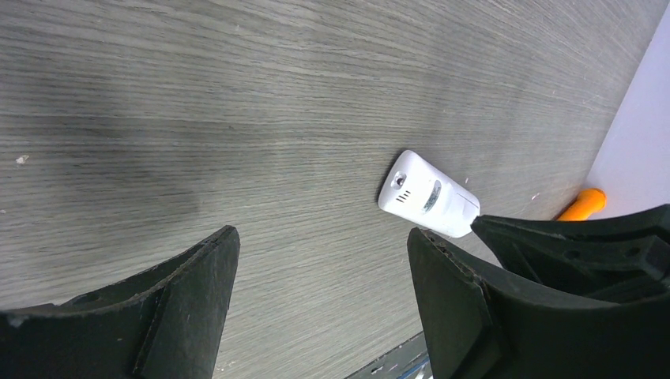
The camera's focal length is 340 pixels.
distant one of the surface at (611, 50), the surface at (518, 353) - The surface at (611, 50)
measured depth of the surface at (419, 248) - 13.1 centimeters
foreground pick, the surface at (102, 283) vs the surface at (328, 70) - The surface at (102, 283)
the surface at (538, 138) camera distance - 41.0 centimeters
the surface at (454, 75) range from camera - 24.8 centimeters
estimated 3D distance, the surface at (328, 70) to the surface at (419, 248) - 10.1 centimeters
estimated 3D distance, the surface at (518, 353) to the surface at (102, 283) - 15.2 centimeters
